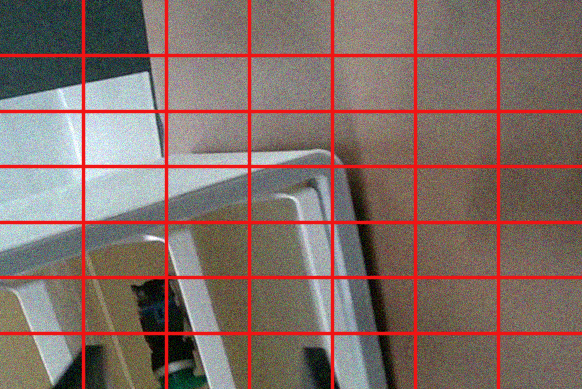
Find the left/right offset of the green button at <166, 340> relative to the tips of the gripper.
Left 34 mm
